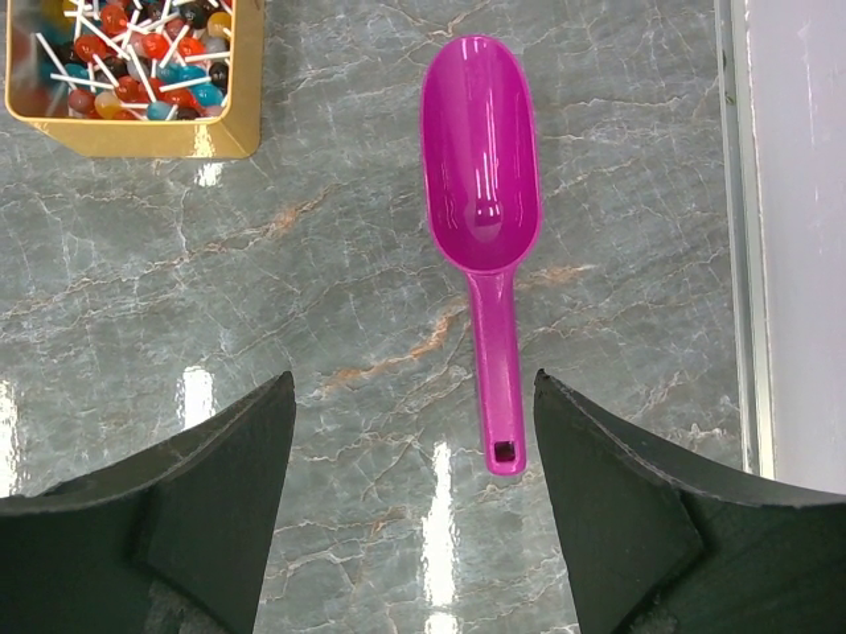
(1) Tell me the along-axis distance from the gripper's tips to the magenta plastic scoop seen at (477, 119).
[a] 0.121 metres
[b] 0.085 metres
[c] 0.171 metres
Solution: c
(2) is the gold tin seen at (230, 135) left of the jaws
[a] No
[b] Yes
Solution: b
(3) Should the end effector go left or right so it's aligned with the magenta plastic scoop?
[a] left
[b] right
Solution: b
(4) Estimate the camera's range to the gold tin.
[a] 0.476 metres
[b] 0.275 metres
Solution: b
